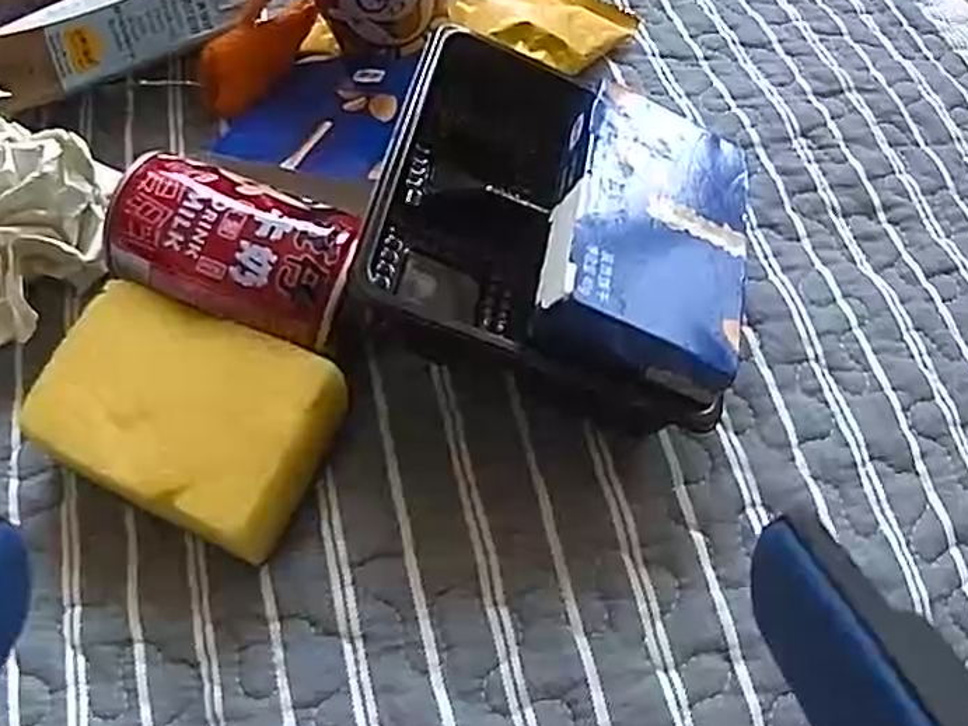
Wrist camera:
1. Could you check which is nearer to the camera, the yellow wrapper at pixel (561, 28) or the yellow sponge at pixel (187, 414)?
the yellow sponge
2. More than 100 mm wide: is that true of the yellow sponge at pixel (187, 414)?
no
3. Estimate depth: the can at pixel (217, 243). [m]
0.260 m
